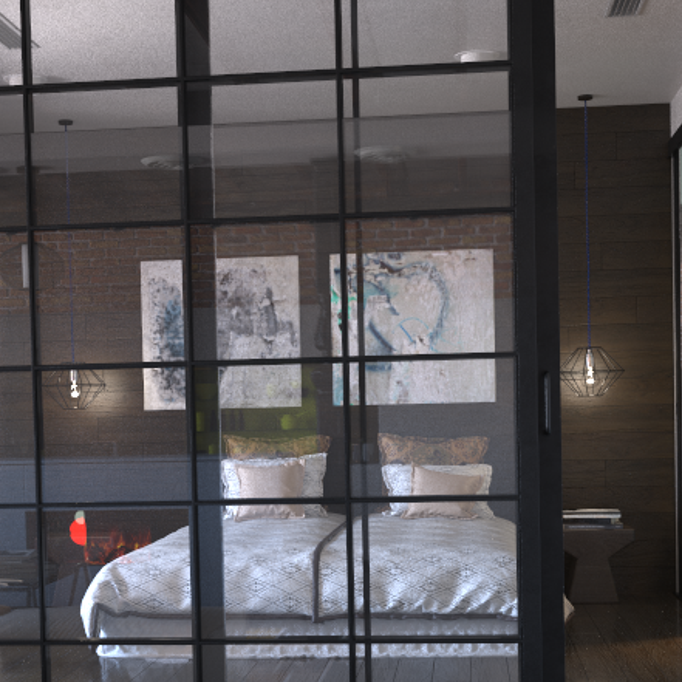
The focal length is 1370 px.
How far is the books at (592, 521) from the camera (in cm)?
750.2
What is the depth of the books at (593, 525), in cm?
750.6
